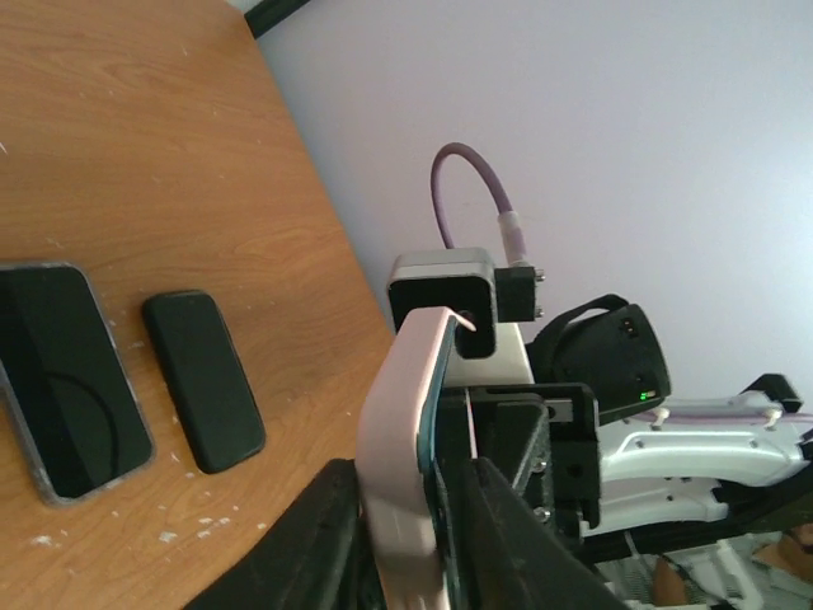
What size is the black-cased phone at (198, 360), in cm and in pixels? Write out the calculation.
Real span ≈ 15.1 cm
Opposite edges: (173, 293), (237, 463)
Apparent span = √((237 - 173)² + (463 - 293)²) = 182 px
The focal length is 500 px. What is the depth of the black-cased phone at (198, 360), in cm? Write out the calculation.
Distance = focal length × real span / apparent span = 500 × 15.1 / 182 = 41.5 cm
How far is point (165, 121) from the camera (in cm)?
50.6
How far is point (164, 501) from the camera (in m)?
0.347
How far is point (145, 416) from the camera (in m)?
0.359
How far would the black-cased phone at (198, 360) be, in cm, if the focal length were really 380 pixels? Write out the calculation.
Distance = focal length × real span / apparent span = 380 × 15.1 / 182 = 31.5 cm
